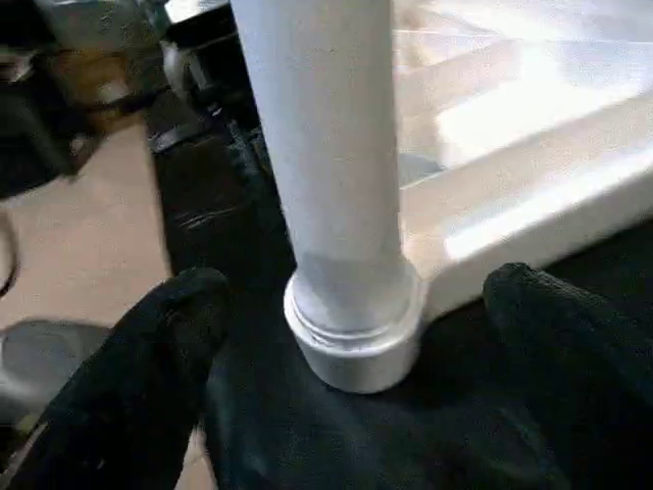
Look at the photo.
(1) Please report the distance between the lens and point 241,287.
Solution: 8.8 inches
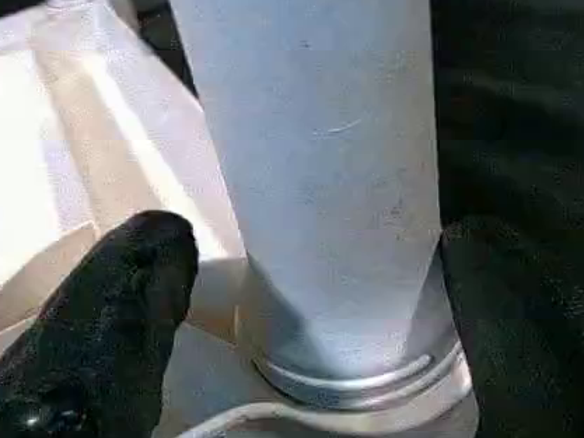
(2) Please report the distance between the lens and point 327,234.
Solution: 3.7 inches
